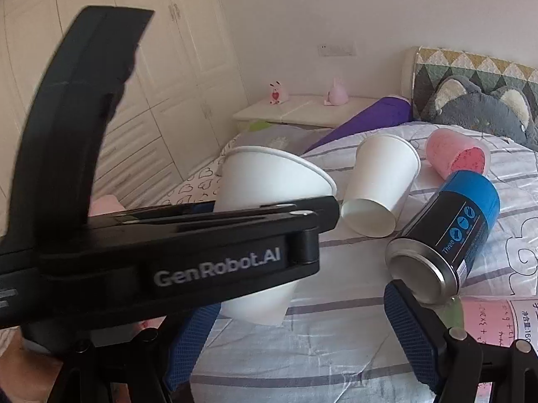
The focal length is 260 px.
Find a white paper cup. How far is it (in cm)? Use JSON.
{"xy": [388, 164], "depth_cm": 22.3}
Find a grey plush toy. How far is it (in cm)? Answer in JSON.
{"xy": [501, 112], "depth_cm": 59.3}
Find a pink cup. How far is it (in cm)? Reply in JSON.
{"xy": [450, 149], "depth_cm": 23.9}
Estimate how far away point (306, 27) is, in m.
1.179
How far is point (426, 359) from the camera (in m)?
0.068
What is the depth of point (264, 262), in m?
0.067
